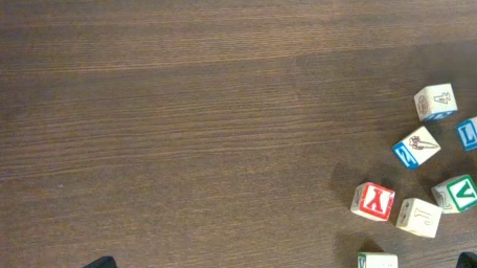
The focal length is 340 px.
> Would a ruler show the red-lettered cube at (373, 196) as wider than 3.4in? Yes or no?
no
> How far back from the lens is the red-lettered cube at (373, 196)?
Around 13in.
